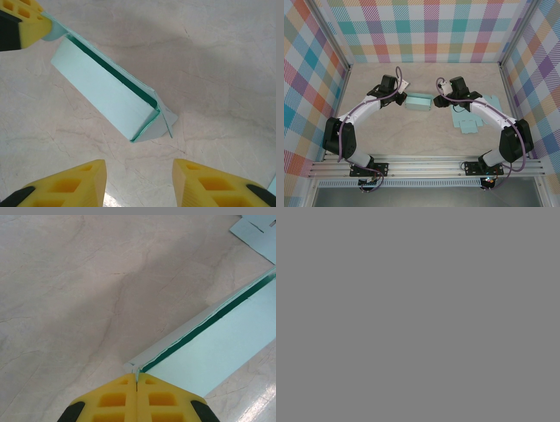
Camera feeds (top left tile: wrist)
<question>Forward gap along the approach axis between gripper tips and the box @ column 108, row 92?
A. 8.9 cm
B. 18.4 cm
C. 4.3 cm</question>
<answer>A.</answer>
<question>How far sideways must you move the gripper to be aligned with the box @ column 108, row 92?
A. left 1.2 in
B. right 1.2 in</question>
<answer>A.</answer>
